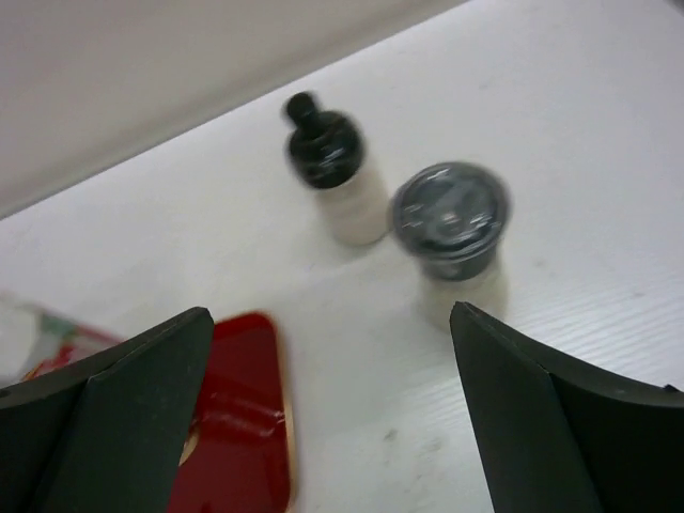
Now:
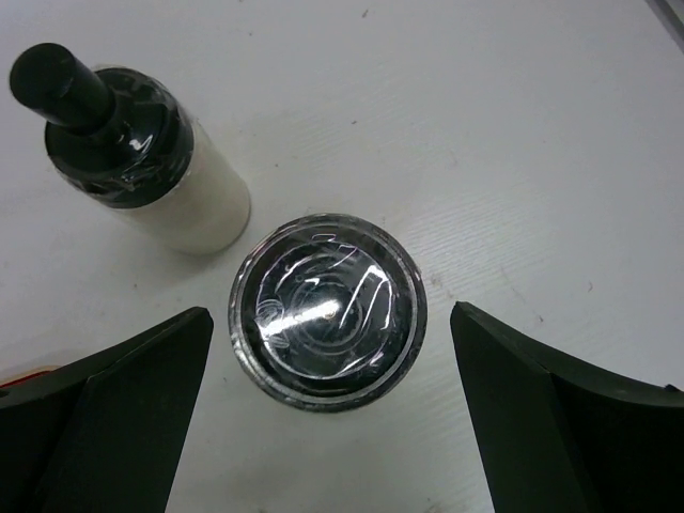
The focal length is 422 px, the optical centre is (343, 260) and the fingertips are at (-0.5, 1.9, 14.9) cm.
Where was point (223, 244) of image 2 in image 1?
[372, 239]
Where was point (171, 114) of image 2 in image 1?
[354, 135]
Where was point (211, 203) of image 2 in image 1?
[369, 201]
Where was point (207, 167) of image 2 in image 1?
[370, 174]
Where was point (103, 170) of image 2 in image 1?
[313, 161]
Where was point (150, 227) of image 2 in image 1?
[329, 217]
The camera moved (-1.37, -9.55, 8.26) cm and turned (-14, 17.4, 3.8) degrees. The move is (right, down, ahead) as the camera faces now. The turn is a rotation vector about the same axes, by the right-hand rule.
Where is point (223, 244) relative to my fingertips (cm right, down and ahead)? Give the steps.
Match in image 1: (372, 239)
Lens distortion: small
Without the rotation = (372, 239) rotated by (14, -17.4, -3.8) degrees = (234, 132)
Parallax in y = 132 - 244 = -112 px
Pixels from centre = 132 - 260 = -128 px
Depth = (focal length · move down - pixels from centre · move ahead) / parallax = (422 · (-9.55) - (-128) · 8.26) / (-112) = (-4030.1 - (-1057.28)) / (-112) = -2972.82 / (-112) = 26.5 cm
Right of the camera = (x - centre x) · depth / focal length = (223 - 343) · 26.5 / 422 = -7.5 cm
Down from the camera = (y - centre y) · depth / focal length = (244 - 260) · 26.5 / 422 = -1.0 cm
Offset = (right, down, depth) - fingertips = (-7.5, -1.0, 26.5) - (-0.5, 1.9, 14.9) = (-7.0, -2.9, 11.6) cm
Between the fingers? no
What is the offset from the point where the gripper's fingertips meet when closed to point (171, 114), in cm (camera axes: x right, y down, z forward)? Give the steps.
Match in image 1: (354, 135)
Lens distortion: small
Without the rotation = (354, 135) rotated by (14, -17.4, -3.8) degrees = (202, 6)
Parallax in y = 6 - 114 = -108 px
Pixels from centre = 6 - 260 = -254 px
Depth = (focal length · move down - pixels from centre · move ahead) / parallax = (422 · (-9.55) - (-254) · 8.26) / (-108) = (-4030.1 - (-2098.04)) / (-108) = -1932.06 / (-108) = 17.9 cm
Right of the camera = (x - centre x) · depth / focal length = (171 - 343) · 17.9 / 422 = -7.3 cm
Down from the camera = (y - centre y) · depth / focal length = (114 - 260) · 17.9 / 422 = -6.2 cm
Offset = (right, down, depth) - fingertips = (-7.3, -6.2, 17.9) - (-0.5, 1.9, 14.9) = (-6.8, -8.1, 3.0) cm
Between the fingers? no
